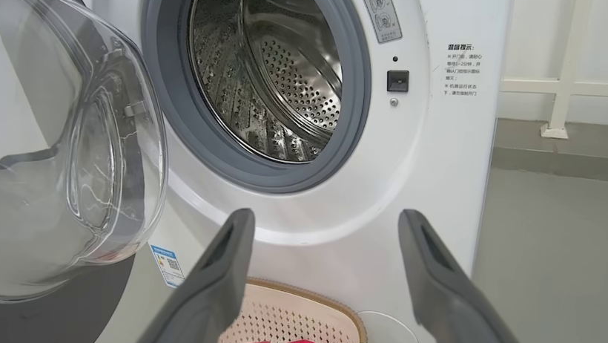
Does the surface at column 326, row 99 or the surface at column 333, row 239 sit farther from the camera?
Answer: surface at column 326, row 99
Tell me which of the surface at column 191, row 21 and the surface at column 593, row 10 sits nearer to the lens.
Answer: surface at column 191, row 21
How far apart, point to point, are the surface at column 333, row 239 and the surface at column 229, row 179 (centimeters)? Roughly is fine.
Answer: 19
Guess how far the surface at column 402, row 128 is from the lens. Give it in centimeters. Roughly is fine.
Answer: 41
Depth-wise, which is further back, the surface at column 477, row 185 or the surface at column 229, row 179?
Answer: surface at column 229, row 179
